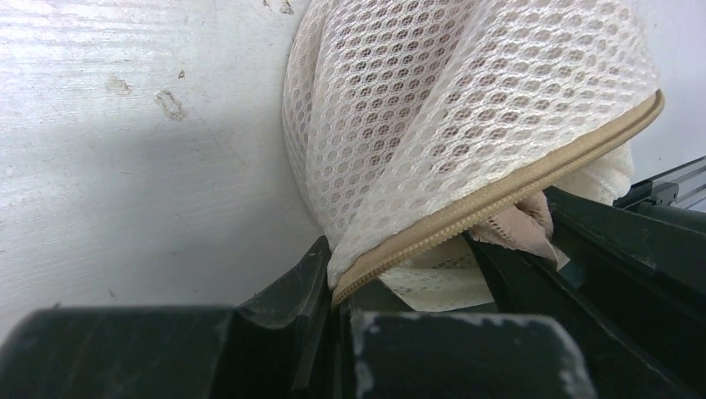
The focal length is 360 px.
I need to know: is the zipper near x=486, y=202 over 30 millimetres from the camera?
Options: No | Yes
Yes
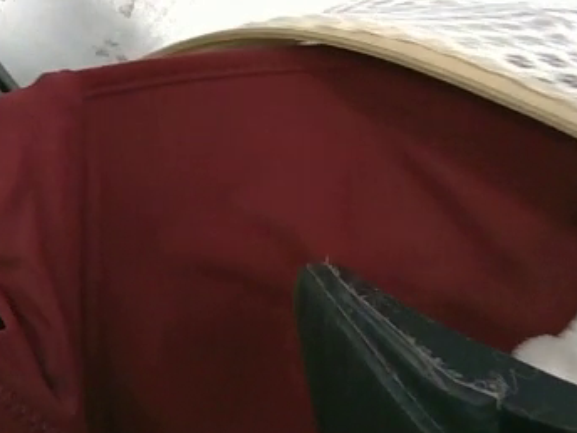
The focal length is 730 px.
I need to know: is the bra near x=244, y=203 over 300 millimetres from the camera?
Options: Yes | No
No
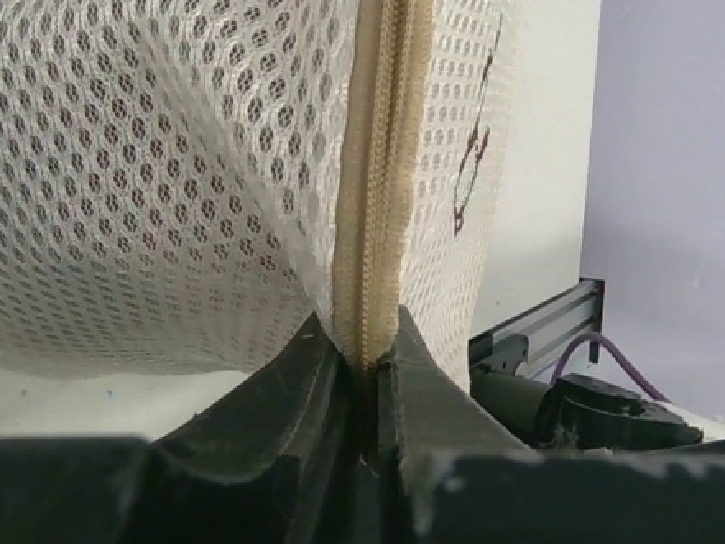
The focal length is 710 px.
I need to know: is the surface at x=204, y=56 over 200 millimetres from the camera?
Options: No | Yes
No
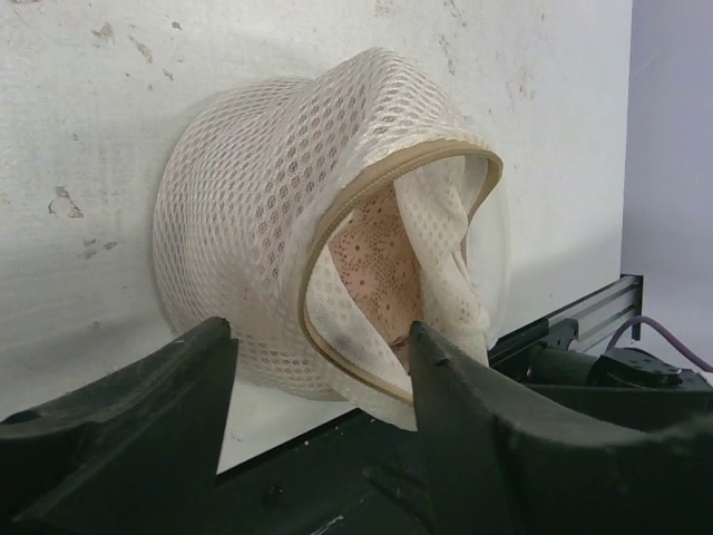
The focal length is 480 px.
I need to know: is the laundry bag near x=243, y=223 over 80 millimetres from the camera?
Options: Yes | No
Yes
